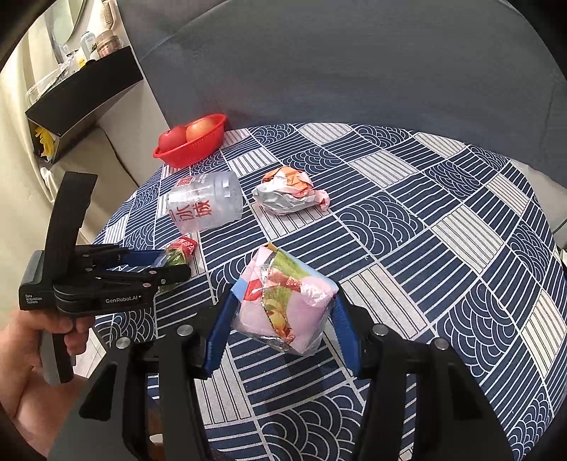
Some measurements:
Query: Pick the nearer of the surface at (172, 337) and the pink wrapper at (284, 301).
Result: The surface at (172, 337).
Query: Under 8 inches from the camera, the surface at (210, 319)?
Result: Yep.
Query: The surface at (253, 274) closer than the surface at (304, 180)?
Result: Yep.
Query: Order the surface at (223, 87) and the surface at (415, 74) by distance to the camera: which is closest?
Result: The surface at (415, 74).
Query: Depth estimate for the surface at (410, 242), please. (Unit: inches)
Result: 8.1 inches.
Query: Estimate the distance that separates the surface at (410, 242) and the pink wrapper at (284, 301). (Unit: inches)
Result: 6.8 inches.
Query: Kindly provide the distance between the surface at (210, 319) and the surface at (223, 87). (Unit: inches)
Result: 21.2 inches.
